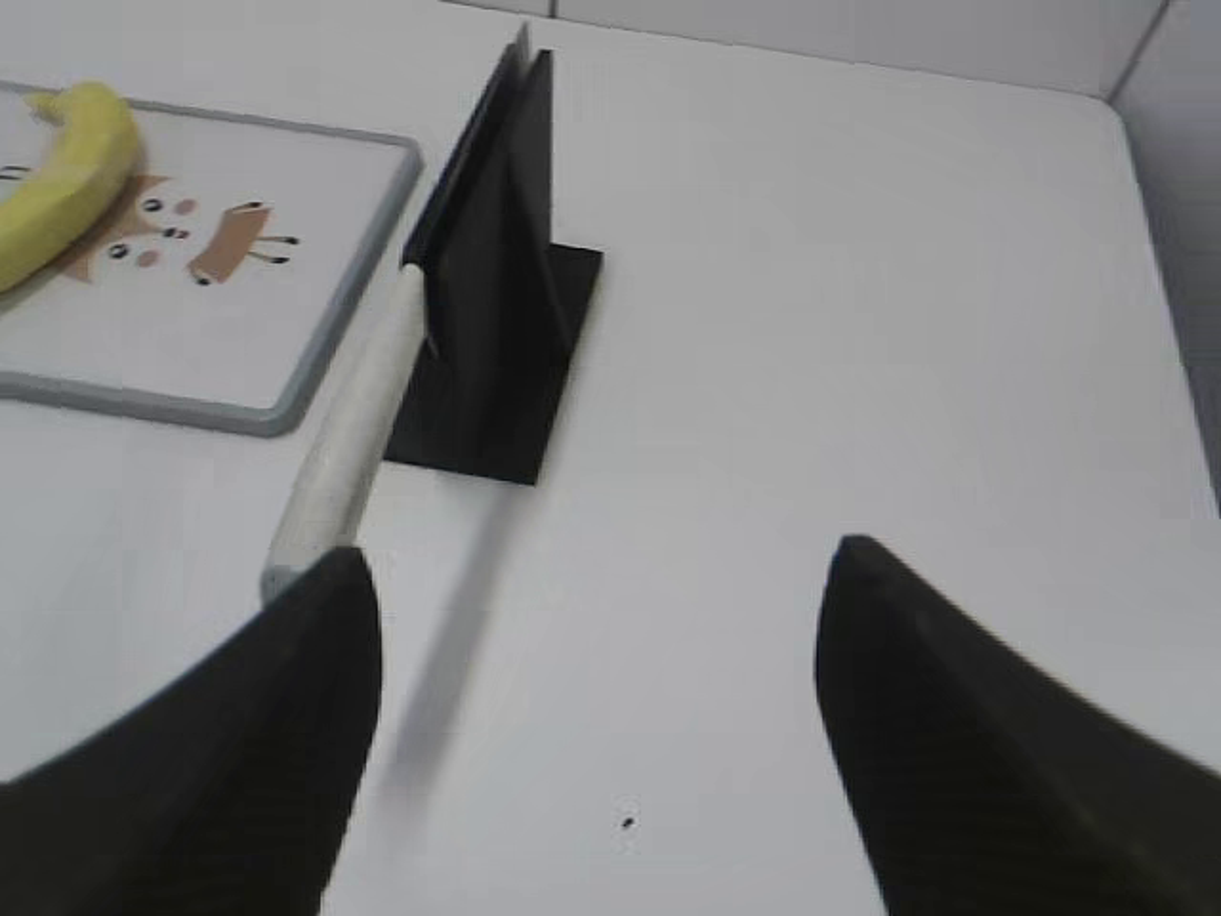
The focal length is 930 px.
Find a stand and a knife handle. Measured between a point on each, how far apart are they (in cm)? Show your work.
Stand: pixel (487, 287), depth ≈ 38.1 cm
Knife handle: pixel (348, 449), depth ≈ 27.1 cm
Difference in the image plane ≈ 6.8 cm
Depth difference = 38.1 - 27.1 = 11.0 cm
Total distance = √(difference in the image plane² + depth difference²) = √(6.8² + 11.0²) = 12.9 cm
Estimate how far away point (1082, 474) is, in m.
0.430
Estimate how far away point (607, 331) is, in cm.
47.3
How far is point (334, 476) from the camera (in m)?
0.265
